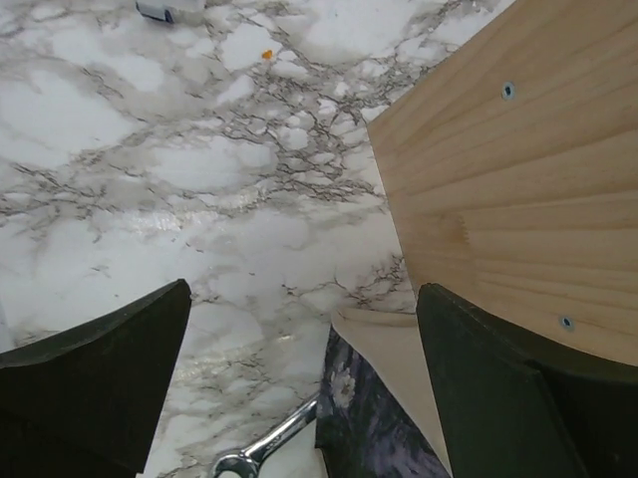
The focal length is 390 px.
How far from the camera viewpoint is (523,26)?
0.179 meters

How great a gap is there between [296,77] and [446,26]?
0.174 m

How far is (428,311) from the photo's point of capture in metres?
0.135

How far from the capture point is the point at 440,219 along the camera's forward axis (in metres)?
0.314

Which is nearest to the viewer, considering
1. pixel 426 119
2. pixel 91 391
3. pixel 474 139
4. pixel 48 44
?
pixel 91 391

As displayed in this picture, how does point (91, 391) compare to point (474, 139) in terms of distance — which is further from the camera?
point (474, 139)

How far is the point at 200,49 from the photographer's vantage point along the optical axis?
1.197 ft

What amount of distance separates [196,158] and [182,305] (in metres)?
0.256

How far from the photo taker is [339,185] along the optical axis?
0.397m

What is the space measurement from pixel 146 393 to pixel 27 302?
1.038 feet

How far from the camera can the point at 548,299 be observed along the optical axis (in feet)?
0.739

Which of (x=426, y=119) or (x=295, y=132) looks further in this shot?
(x=295, y=132)

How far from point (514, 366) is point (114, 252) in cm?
36.2

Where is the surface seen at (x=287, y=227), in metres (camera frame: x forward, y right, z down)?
(0.388, -0.034, -0.016)

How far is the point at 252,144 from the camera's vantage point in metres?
0.378

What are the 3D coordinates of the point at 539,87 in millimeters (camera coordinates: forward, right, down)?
(182, 103, -74)

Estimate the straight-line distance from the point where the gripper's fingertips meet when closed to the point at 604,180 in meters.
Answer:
0.138

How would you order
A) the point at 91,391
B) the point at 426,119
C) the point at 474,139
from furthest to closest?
the point at 426,119 → the point at 474,139 → the point at 91,391

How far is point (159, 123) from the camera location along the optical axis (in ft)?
1.182

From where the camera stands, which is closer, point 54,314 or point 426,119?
point 426,119

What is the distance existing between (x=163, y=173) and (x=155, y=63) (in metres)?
0.102

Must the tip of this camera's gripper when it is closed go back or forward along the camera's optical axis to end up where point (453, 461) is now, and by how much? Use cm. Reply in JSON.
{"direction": "back", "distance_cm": 3.8}

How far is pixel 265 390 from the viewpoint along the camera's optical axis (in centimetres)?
39.0

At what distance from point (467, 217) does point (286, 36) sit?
0.829 feet

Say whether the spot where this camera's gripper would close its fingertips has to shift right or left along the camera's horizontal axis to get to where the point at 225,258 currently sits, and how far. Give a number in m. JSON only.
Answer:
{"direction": "left", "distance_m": 0.086}

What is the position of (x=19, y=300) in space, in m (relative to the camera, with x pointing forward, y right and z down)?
(0.343, -0.269, 0.050)

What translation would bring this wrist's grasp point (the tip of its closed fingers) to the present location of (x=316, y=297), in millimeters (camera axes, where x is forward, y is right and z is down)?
(248, 1, 36)
